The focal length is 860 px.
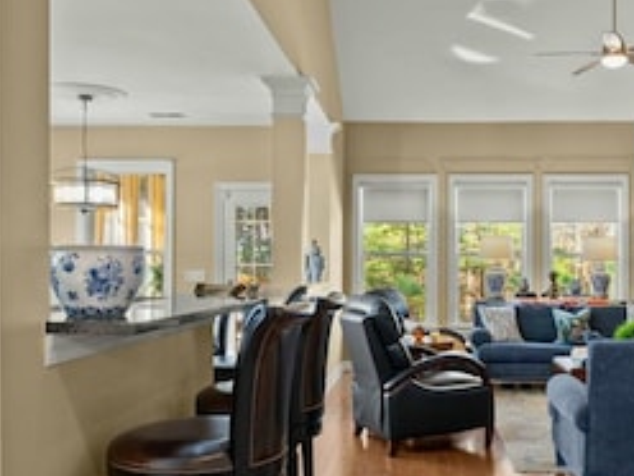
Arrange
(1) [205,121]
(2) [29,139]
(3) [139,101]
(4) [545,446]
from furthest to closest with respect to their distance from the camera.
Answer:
(1) [205,121]
(3) [139,101]
(4) [545,446]
(2) [29,139]

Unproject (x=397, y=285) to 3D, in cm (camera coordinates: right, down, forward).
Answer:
(99, 58, 1027)

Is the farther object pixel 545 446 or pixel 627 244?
pixel 627 244

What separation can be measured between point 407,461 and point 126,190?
18.1 ft

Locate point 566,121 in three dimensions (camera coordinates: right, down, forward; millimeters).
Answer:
(3007, -1389, 10105)

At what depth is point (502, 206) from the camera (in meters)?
10.2

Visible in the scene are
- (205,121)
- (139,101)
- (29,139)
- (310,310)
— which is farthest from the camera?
(205,121)

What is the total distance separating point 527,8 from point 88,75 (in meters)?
3.87

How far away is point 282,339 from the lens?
245 cm

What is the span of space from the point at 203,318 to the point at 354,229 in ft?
23.9

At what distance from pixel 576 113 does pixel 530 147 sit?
0.66 metres

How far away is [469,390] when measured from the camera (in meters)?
5.57

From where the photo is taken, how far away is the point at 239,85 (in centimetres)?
663

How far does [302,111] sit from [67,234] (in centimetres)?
399

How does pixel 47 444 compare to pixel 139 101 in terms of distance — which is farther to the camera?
pixel 139 101

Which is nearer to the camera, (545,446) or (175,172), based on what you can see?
(545,446)

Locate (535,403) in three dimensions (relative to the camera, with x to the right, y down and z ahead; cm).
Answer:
(193, 145, 729)

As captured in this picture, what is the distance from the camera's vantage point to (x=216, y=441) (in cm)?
242

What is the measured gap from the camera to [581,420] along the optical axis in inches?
165

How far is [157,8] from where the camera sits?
4.69 meters

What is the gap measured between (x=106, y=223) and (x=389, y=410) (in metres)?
5.15

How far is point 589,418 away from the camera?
413 centimetres

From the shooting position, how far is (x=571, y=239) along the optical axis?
33.0ft
